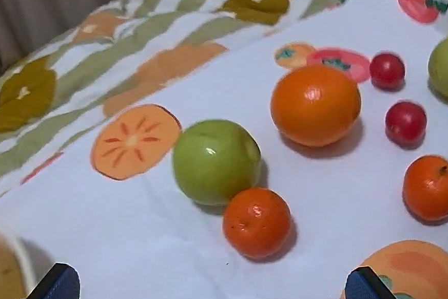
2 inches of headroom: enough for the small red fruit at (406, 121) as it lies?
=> yes
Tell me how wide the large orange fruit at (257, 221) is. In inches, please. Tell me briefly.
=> Width-wise, the large orange fruit at (257, 221) comes in at 1.4 inches.
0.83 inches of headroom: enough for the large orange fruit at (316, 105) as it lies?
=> no
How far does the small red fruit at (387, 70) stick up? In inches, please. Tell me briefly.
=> The small red fruit at (387, 70) stands 1.0 inches high.
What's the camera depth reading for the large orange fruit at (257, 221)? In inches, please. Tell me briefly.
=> The camera sees the large orange fruit at (257, 221) at a depth of 6.2 inches.
